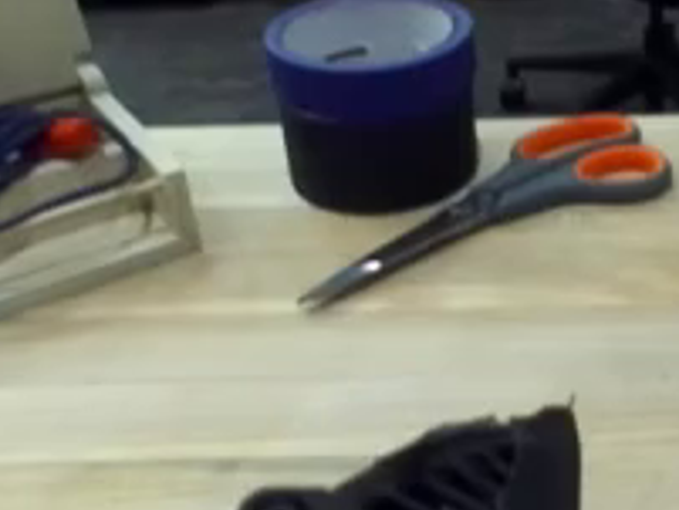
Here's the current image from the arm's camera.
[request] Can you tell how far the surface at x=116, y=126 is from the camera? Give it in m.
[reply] 0.607
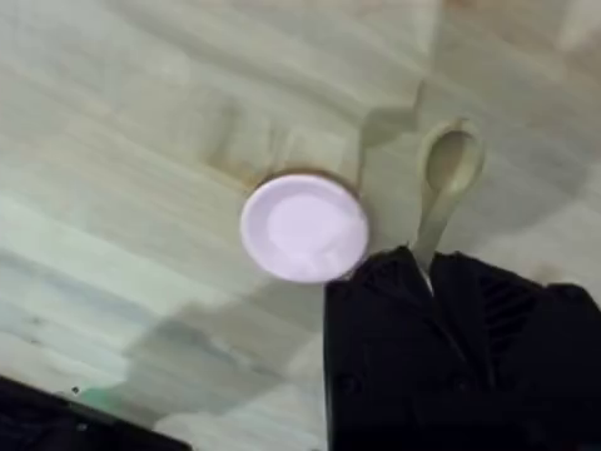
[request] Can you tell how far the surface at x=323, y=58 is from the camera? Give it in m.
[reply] 0.240
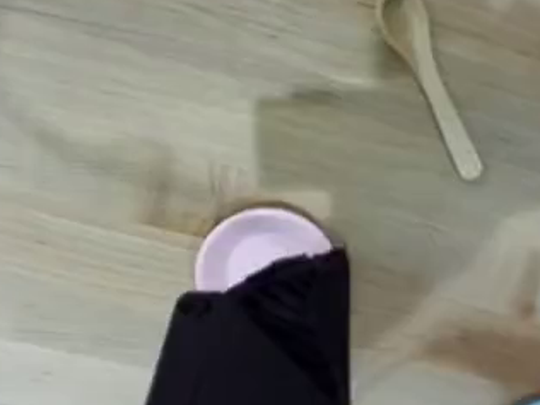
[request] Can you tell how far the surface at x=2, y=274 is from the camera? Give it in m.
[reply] 0.365
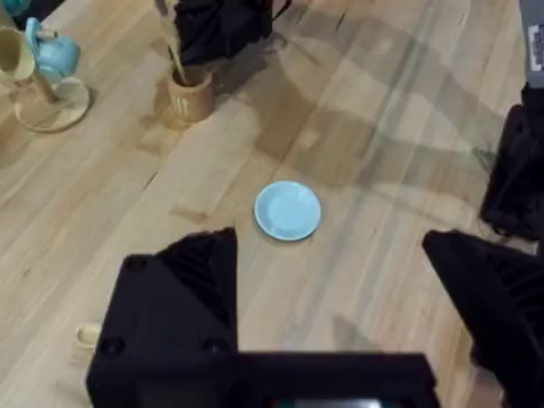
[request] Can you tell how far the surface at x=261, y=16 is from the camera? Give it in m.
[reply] 0.509
